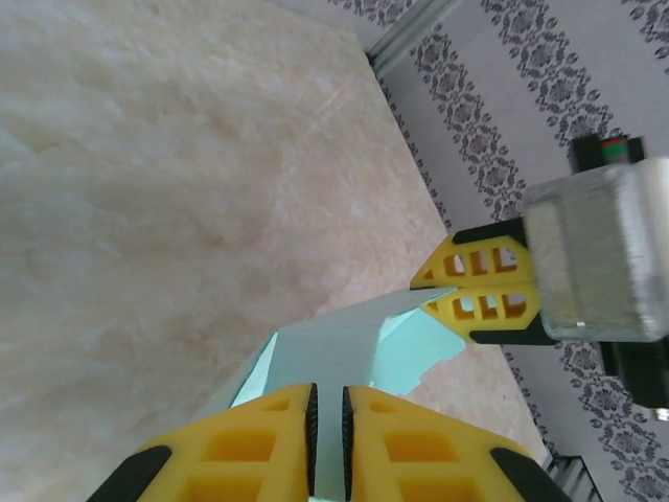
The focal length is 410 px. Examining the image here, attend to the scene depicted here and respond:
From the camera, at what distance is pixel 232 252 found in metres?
0.356

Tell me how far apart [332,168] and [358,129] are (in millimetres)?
108

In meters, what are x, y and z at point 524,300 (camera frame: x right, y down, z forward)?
(0.081, 0.019, 0.169)

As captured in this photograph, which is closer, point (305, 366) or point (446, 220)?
point (305, 366)

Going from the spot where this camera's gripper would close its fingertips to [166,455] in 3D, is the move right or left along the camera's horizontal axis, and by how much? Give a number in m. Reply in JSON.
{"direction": "left", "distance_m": 0.025}

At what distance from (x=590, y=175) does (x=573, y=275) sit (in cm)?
2.4

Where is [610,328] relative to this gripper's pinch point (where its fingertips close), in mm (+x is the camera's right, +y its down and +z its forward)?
(65, -17, 1)

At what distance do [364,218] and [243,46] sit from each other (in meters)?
0.247

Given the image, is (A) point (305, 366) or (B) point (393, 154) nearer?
(A) point (305, 366)

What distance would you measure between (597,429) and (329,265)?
0.472m

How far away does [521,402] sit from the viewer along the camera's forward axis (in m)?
0.558

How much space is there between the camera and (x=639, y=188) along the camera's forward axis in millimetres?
91

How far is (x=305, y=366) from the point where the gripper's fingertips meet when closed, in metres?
0.032

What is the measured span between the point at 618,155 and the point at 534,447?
515 mm

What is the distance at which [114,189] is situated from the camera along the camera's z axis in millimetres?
309

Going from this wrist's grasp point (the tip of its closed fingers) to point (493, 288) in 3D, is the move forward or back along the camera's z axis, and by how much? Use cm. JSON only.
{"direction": "forward", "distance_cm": 8.0}

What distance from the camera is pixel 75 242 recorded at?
27.7cm

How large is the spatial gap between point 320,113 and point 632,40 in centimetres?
39.5

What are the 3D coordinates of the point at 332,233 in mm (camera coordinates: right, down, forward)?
(6, -23, 450)

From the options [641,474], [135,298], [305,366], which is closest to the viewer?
[305,366]

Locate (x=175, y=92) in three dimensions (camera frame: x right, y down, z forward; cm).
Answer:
(-14.4, -15.3, 38.6)

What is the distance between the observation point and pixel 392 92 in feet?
2.463

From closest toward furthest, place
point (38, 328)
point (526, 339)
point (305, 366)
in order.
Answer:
point (305, 366) < point (526, 339) < point (38, 328)

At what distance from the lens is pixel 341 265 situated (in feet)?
1.439

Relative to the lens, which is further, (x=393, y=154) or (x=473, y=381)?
(x=393, y=154)

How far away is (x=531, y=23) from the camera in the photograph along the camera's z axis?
1.898ft

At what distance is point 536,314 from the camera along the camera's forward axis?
162 millimetres
